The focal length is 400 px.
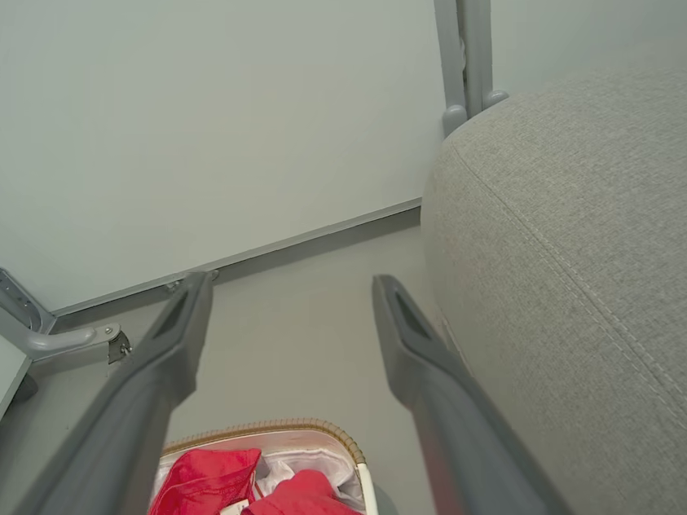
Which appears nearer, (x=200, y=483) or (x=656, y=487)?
(x=656, y=487)

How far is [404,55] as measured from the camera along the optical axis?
679 mm

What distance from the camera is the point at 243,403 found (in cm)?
65.9

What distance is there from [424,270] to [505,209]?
0.451 m

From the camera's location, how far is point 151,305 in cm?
92.4

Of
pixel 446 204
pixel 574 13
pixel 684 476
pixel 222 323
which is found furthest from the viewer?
pixel 222 323

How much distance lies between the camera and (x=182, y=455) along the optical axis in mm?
436

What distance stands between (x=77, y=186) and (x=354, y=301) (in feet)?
1.930

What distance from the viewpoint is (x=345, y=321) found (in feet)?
2.451

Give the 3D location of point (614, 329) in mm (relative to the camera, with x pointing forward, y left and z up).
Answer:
(242, -151, -41)

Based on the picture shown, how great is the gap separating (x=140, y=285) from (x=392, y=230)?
59.3 cm

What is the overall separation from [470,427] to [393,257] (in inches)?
30.89

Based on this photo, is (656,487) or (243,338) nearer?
(656,487)

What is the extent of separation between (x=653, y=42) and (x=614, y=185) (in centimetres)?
25.7

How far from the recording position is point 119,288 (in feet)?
2.829

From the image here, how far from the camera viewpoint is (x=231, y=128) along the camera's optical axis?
69.6 cm

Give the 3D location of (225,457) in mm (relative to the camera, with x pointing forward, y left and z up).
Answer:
(441, 139, -239)

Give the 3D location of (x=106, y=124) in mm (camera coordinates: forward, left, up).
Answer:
(652, 415, 238)

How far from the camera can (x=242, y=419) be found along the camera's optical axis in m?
0.635

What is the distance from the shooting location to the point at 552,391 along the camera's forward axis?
0.895 feet

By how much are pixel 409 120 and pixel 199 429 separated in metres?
0.657

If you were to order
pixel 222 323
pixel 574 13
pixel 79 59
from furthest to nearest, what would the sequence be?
1. pixel 222 323
2. pixel 574 13
3. pixel 79 59

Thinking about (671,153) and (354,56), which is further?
(354,56)
